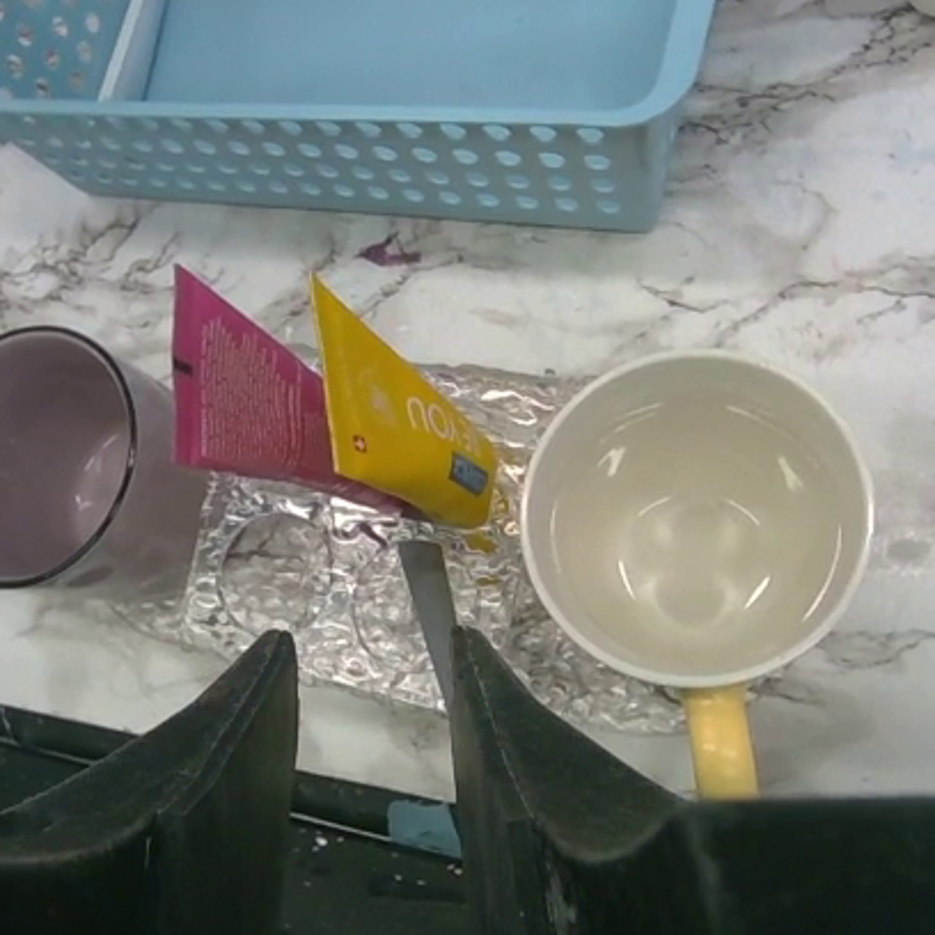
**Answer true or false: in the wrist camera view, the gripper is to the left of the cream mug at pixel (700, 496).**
true

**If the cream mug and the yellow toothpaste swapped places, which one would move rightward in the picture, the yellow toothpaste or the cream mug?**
the yellow toothpaste

